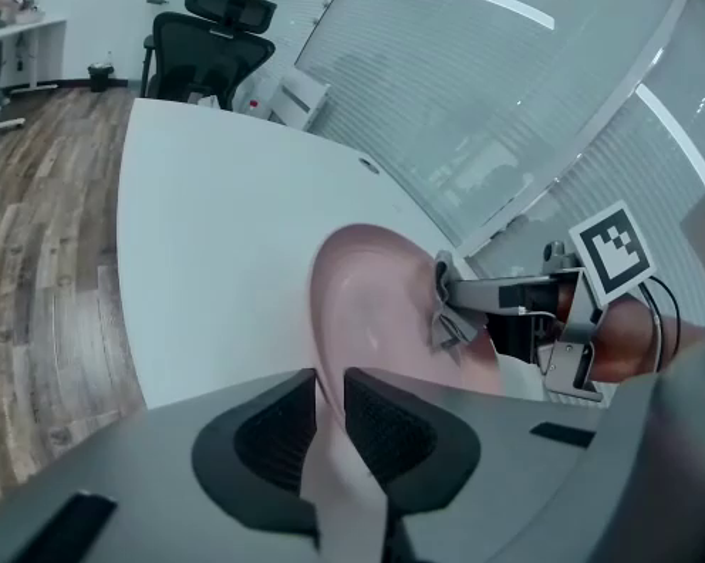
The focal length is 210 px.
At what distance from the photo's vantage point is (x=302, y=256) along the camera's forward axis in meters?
0.19

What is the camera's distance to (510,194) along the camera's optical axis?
1.357 feet

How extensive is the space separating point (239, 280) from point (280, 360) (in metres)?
0.06

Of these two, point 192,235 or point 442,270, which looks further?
point 442,270

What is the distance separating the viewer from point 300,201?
0.24 metres

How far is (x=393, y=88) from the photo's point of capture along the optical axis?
1.643 feet

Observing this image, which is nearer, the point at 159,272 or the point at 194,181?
the point at 159,272

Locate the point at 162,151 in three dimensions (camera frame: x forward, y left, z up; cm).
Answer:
(14.7, 19.2, 13.3)

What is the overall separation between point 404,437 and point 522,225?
0.53 meters

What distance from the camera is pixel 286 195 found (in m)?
0.23

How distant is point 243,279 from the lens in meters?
0.14

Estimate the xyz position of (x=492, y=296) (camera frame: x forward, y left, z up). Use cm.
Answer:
(17.7, -12.5, -1.4)

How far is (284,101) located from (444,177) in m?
0.79

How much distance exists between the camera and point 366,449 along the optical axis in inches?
3.56

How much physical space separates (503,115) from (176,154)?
63.0 centimetres

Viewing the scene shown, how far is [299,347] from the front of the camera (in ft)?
0.47

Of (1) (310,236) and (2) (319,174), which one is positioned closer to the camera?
(1) (310,236)
